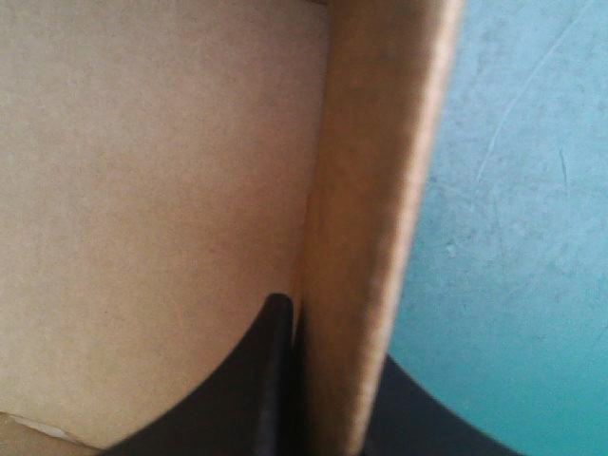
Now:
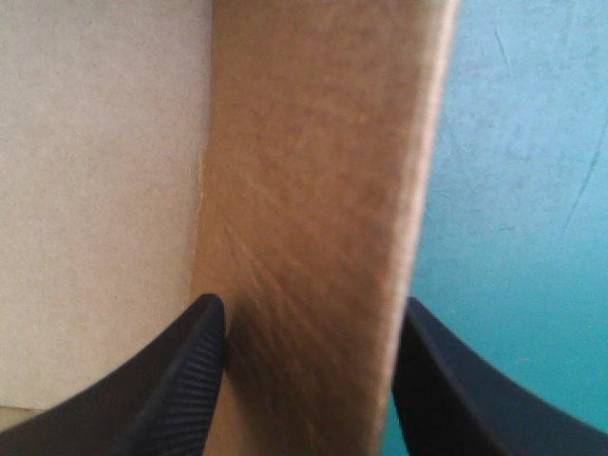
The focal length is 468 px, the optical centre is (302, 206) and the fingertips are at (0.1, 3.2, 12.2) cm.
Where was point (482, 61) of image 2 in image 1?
[542, 176]
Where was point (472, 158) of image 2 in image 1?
[516, 264]
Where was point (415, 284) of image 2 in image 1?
[433, 374]
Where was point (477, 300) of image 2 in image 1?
[491, 400]
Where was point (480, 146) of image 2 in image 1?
[525, 255]
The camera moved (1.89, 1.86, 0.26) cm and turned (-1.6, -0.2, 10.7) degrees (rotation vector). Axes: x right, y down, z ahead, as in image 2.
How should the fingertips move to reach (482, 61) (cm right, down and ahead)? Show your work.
Match in image 1: (542, 176)
Lens distortion: small
With the camera's turn undone = (542, 176) rotated by (1.6, 0.2, -10.7) degrees = (534, 118)
Parallax in y = 118 - 61 = 57 px
Pixels from centre = 118 - 206 = -88 px
Depth = (focal length × move down - pixels from centre × move ahead) / parallax = (468 × 1.86 - (-88) × 0.26) / 57 = (870.48 - (-22.88)) / 57 = 893.36 / 57 = 15.7 cm
Right of the camera ≈ 5.9 cm
Down from the camera ≈ -4.8 cm
From the fingertips = (right, down, depth) - fingertips = (5.9, -4.8, 15.7) - (0.1, 3.2, 12.2) = (5.8, -8.0, 3.5) cm
Between the fingers? no
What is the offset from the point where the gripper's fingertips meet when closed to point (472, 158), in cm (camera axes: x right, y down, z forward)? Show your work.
Match in image 1: (516, 264)
Lens distortion: small
With the camera's turn undone = (516, 264) rotated by (1.6, 0.2, -10.7) degrees = (523, 210)
Parallax in y = 210 - 158 = 52 px
Pixels from centre = 210 - 206 = 4 px
Depth = (focal length × move down - pixels from centre × move ahead) / parallax = (468 × 1.86 - 4 × 0.26) / 52 = (870.48 - 1.04) / 52 = 869.44 / 52 = 16.7 cm
Right of the camera = (x - centre x) × depth / focal length = (472 - 302) × 16.7 / 468 = 6.1 cm
Down from the camera = (y - centre y) × depth / focal length = (158 - 206) × 16.7 / 468 = -1.7 cm
From the fingertips = (right, down, depth) - fingertips = (6.1, -1.7, 16.7) - (0.1, 3.2, 12.2) = (6.0, -4.9, 4.5) cm
Between the fingers? no
